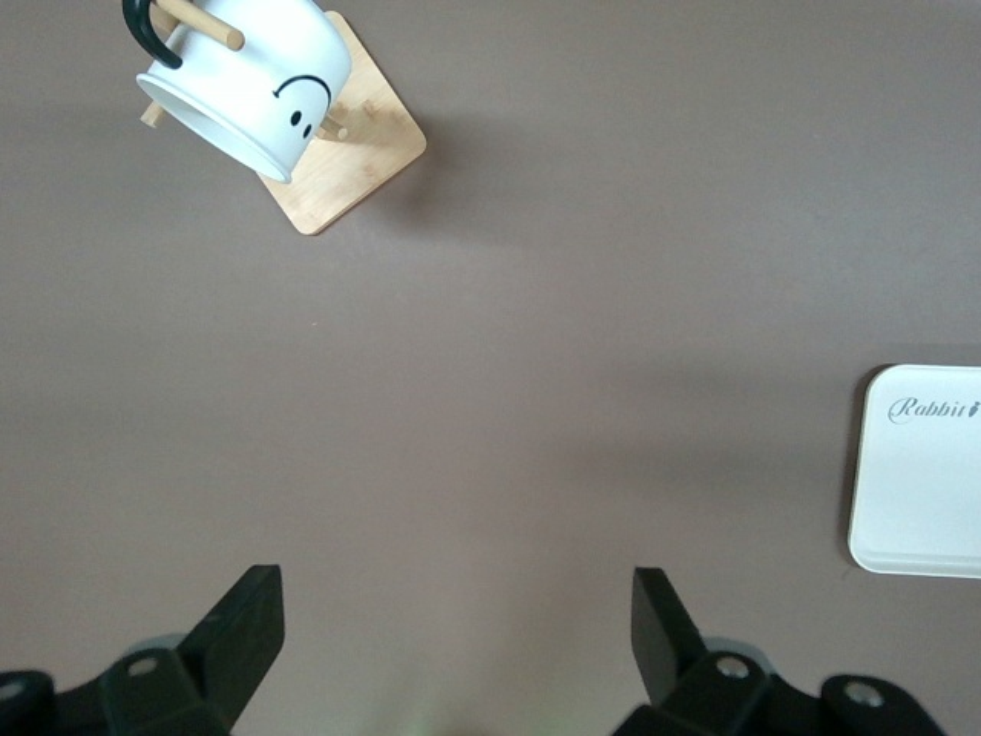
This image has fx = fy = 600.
<question>Can you tell how far the cup is from the camera?</question>
<answer>About 316 mm.</answer>
<question>What is the up/down distance the TCP must travel in the tool frame to align with the cup?</question>
<answer>Up by 195 mm.</answer>
<question>Sideways distance, fingertips to the cup?</question>
<answer>Left by 118 mm.</answer>
